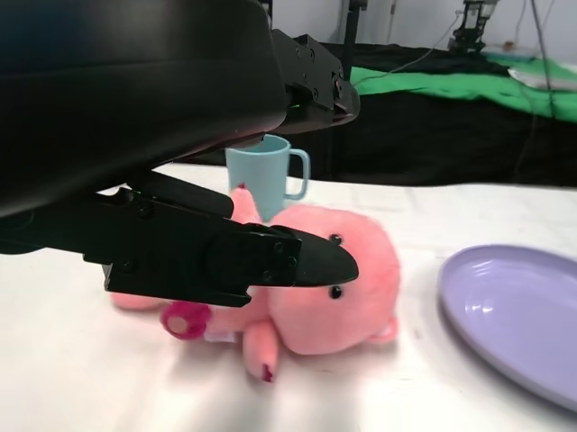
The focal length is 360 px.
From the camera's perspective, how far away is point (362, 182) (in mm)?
939

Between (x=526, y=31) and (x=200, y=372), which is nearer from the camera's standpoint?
(x=200, y=372)

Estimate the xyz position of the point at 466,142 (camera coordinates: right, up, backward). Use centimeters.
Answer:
(41.8, 17.8, -85.8)

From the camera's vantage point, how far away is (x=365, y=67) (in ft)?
3.096

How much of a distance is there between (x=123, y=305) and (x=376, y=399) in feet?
0.755

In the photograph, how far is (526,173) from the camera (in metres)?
0.875

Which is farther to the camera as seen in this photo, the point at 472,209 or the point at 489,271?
the point at 472,209

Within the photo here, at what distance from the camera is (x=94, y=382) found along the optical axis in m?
0.261

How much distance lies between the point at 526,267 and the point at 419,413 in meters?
0.238

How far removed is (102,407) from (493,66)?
4.328 feet

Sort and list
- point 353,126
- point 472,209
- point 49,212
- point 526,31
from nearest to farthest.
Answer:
point 49,212
point 472,209
point 353,126
point 526,31

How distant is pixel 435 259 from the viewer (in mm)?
425

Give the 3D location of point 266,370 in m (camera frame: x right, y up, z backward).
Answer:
(-0.019, -0.108, -0.248)

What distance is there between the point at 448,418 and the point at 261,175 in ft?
0.931

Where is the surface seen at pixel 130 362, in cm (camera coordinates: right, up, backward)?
(-12.8, -11.5, -27.8)

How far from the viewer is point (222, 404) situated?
0.828ft

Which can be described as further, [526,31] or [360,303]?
[526,31]

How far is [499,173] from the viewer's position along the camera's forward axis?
34.67 inches

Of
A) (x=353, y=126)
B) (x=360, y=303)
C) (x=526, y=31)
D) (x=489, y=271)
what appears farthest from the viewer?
(x=526, y=31)

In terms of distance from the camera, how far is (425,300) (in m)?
0.360

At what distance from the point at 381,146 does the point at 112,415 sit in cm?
80.7

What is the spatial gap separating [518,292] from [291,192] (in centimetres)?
32.1

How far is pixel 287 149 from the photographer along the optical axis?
412 mm
